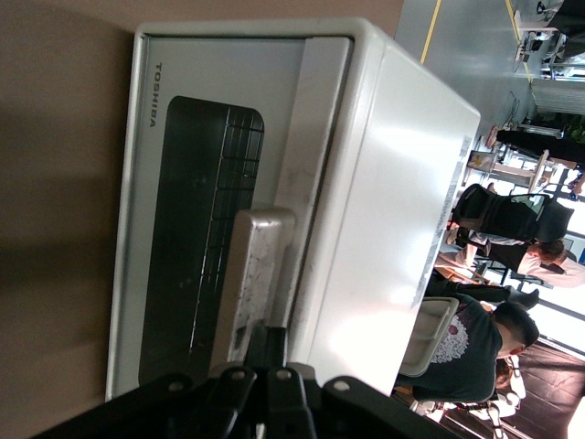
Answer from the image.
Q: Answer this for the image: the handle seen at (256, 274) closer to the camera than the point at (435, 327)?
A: yes
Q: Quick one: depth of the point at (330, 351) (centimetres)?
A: 19.9
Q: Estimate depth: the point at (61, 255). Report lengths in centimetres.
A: 26.6
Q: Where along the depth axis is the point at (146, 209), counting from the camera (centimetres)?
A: 25.8
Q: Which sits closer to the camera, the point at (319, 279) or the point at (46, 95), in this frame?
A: point at (319, 279)
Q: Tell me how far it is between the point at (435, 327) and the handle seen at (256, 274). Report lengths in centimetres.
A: 140.8
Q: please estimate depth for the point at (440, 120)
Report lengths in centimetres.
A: 22.0
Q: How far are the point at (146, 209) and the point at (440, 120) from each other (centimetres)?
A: 21.1
